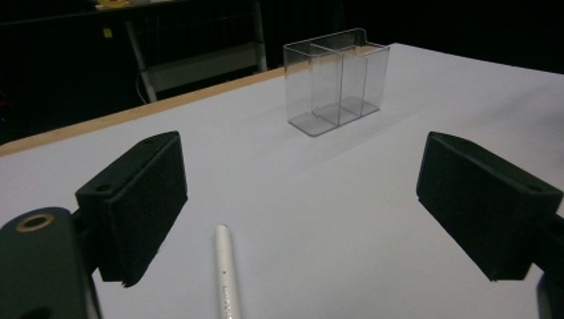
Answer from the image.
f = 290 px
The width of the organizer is 5.2 inches.
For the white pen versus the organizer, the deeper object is the organizer.
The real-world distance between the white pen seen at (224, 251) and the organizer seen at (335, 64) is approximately 9.4 inches.
